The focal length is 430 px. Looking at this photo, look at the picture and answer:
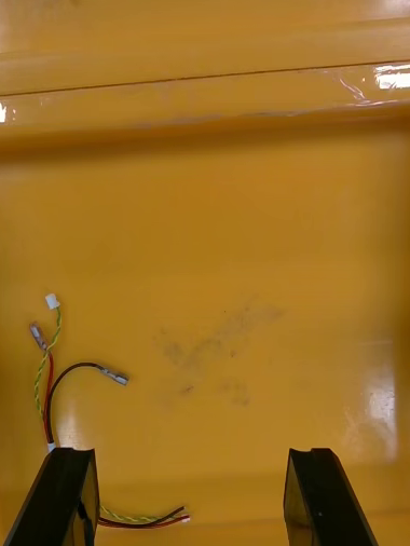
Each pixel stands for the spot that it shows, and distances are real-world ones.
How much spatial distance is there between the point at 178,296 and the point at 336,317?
97 mm

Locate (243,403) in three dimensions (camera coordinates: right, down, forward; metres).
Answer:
(0.025, 0.084, 0.280)

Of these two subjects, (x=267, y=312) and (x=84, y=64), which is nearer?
(x=84, y=64)

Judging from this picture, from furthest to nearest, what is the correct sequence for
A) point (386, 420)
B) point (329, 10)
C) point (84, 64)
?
point (386, 420)
point (329, 10)
point (84, 64)

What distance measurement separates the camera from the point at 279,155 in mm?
235

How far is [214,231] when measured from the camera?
0.807 feet

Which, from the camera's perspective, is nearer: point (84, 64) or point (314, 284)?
point (84, 64)

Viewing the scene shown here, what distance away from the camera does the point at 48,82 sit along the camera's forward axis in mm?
161

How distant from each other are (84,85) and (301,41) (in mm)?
86

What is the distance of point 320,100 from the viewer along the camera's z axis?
16.7 centimetres

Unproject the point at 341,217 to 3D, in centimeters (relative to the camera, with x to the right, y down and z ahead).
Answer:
(7.9, -3.2, 24.7)

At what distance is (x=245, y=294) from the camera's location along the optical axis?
0.26 metres

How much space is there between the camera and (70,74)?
6.34 inches

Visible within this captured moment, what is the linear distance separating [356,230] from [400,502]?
0.20m

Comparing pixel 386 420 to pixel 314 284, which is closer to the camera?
pixel 314 284

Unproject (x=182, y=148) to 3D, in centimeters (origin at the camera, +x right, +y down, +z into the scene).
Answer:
(-1.2, -6.9, 23.1)

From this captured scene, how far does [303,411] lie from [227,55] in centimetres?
22.0

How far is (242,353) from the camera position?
0.27 meters

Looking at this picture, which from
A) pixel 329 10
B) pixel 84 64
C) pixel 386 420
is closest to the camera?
pixel 84 64

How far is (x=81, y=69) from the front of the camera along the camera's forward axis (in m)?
0.16

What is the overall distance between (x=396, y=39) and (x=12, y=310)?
0.789 feet

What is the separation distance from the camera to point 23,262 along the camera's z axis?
24.7cm

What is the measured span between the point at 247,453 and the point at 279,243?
14.5 centimetres
